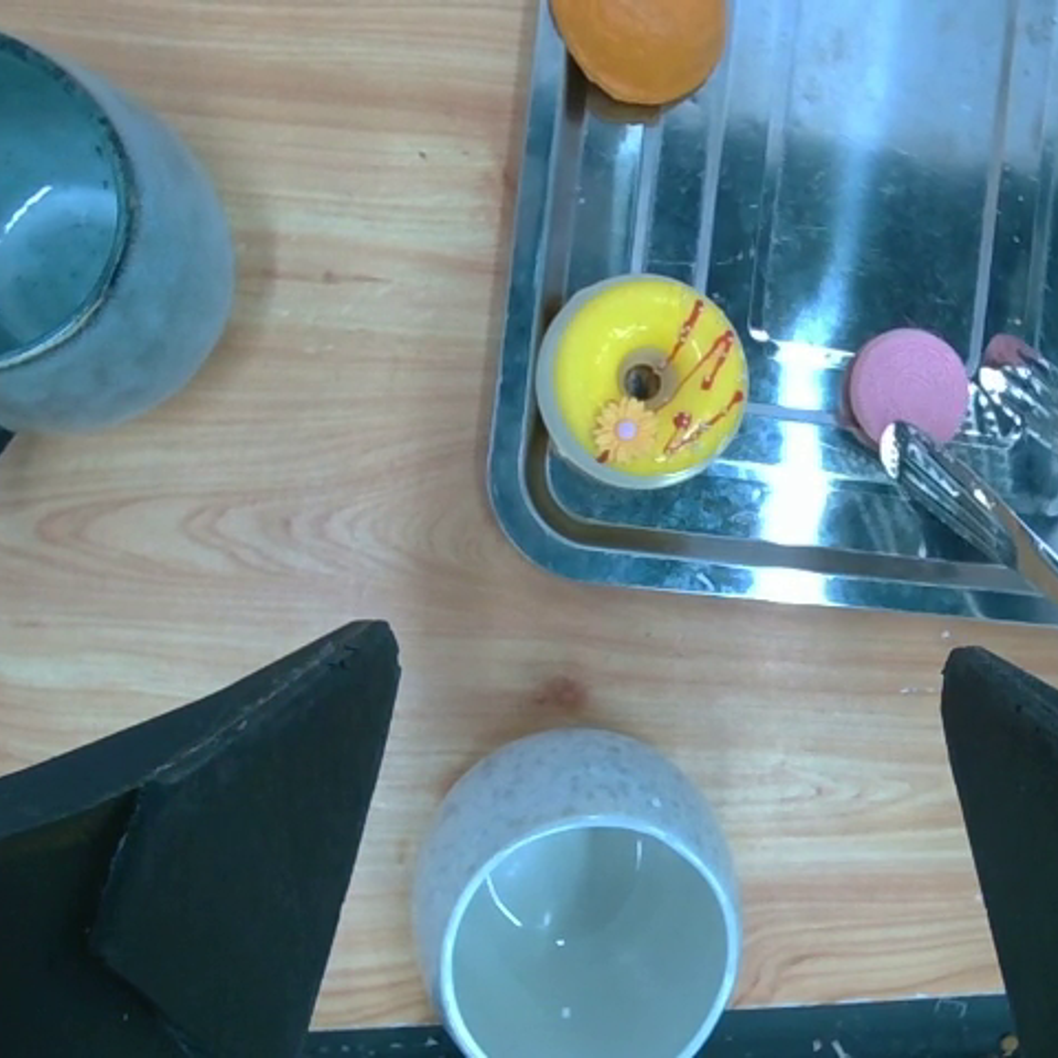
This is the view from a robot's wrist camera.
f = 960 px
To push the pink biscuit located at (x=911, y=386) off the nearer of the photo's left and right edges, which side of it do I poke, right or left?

left

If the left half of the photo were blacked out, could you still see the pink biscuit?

yes

